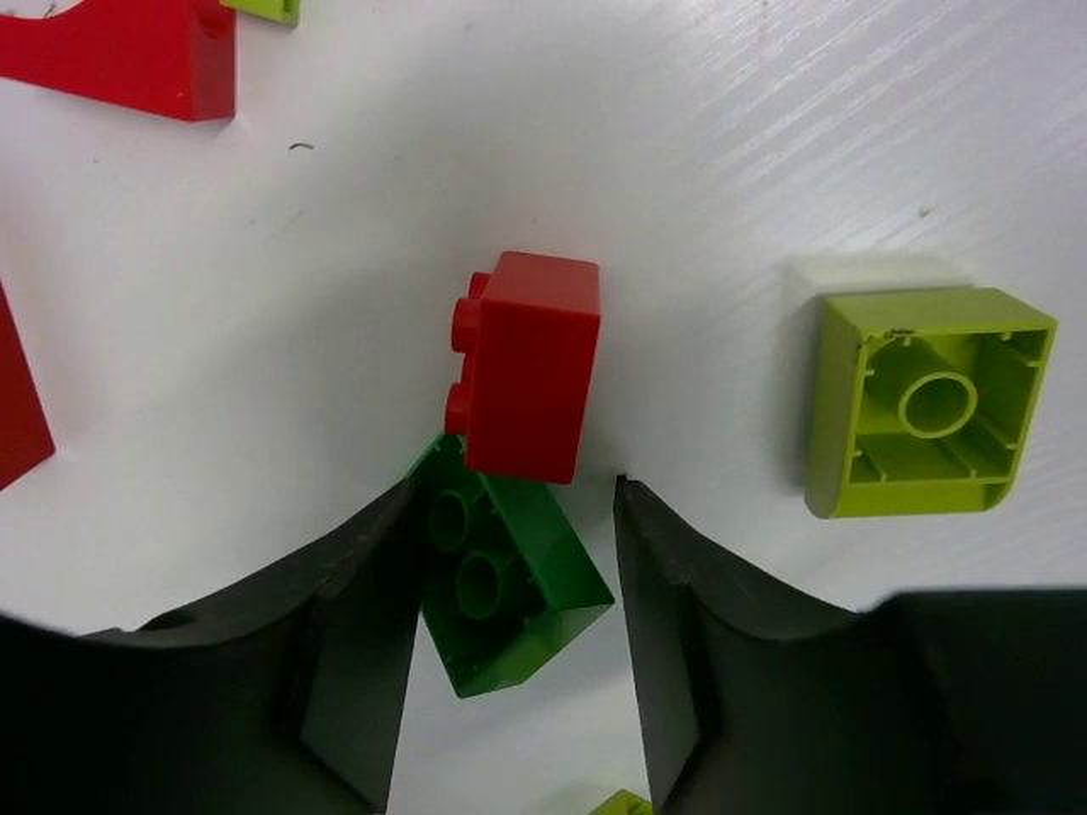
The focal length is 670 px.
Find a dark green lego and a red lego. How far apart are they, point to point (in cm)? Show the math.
Dark green lego: at (510, 595), depth ≈ 12.4 cm
Red lego: at (530, 365), depth ≈ 10.7 cm
Difference in the image plane ≈ 4.2 cm
Depth difference = 12.4 - 10.7 = 1.7 cm
Straight-line distance = √(difference in the image plane² + depth difference²) = √(4.2² + 1.7²) = 4.5 cm
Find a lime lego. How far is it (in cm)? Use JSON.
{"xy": [926, 399], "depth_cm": 12.1}
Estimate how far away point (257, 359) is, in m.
0.14
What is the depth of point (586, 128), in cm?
11.8
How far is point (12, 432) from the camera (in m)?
0.14
